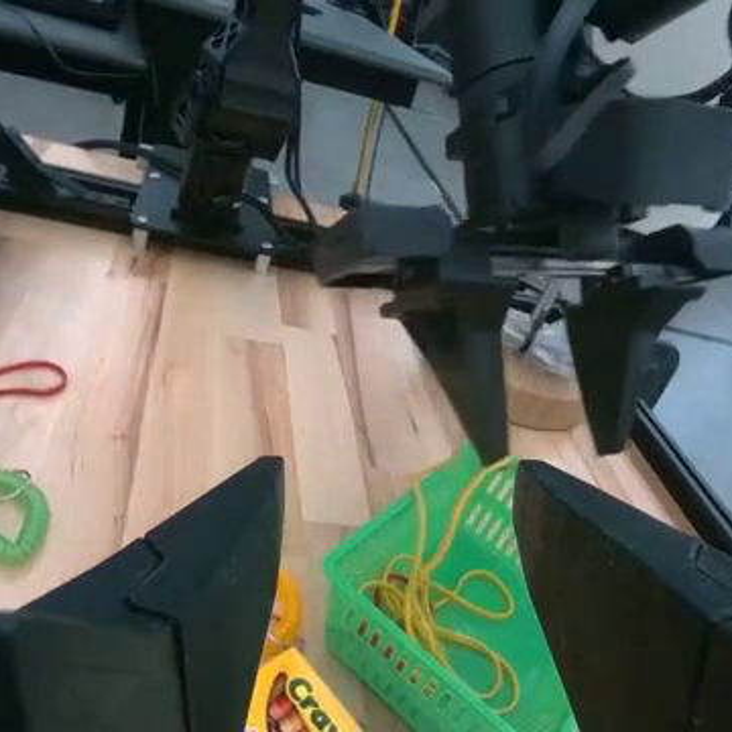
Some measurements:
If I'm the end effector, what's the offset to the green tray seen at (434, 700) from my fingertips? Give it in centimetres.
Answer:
2 to the right, 16 down, 10 forward
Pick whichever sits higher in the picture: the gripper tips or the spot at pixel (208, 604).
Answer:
the gripper tips
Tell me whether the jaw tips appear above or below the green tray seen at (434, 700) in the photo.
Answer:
above
